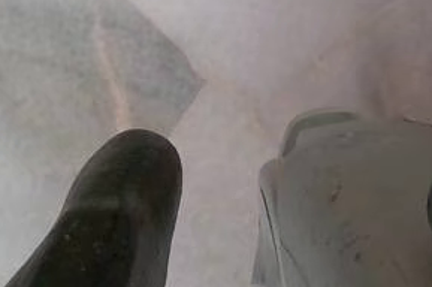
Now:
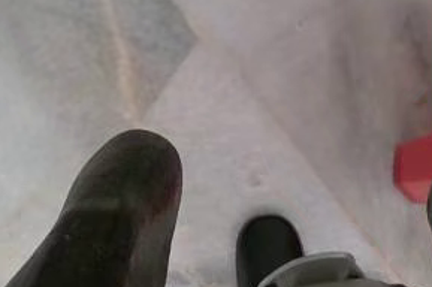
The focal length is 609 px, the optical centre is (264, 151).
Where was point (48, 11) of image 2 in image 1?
[35, 61]
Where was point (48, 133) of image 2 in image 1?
[34, 199]
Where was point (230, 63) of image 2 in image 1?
[243, 107]
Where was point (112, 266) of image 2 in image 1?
on the gripper
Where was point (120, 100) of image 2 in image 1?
hidden
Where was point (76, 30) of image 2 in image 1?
[67, 80]
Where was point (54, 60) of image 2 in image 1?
[41, 115]
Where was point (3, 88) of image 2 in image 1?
out of view
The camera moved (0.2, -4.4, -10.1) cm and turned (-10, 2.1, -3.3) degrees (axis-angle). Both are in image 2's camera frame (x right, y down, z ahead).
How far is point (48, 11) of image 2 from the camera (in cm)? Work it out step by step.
In image 1: (35, 61)
Lens distortion: small
With the camera's turn undone = (35, 61) rotated by (10, -2.1, 3.3) degrees = (7, -69)
Shift in y = -69 - 11 = -80 px
Pixels from centre = -69 - 151 = -220 px
Depth = (focal length * move down - pixels from centre * move ahead) / shift = (609 * (-4.4) - (-220) * (-10.1)) / (-80) = (-2679.6 - 2222) / (-80) = -4901.6 / (-80) = 61.3 cm
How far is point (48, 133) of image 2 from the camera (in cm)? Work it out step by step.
In image 1: (34, 199)
Lens distortion: small
With the camera's turn undone = (34, 199) rotated by (10, -2.1, 3.3) degrees = (8, 78)
Shift in y = 78 - 133 = -55 px
Pixels from centre = 78 - 151 = -73 px
Depth = (focal length * move down - pixels from centre * move ahead) / shift = (609 * (-4.4) - (-73) * (-10.1)) / (-55) = (-2679.6 - 737.3) / (-55) = -3416.9 / (-55) = 62.1 cm
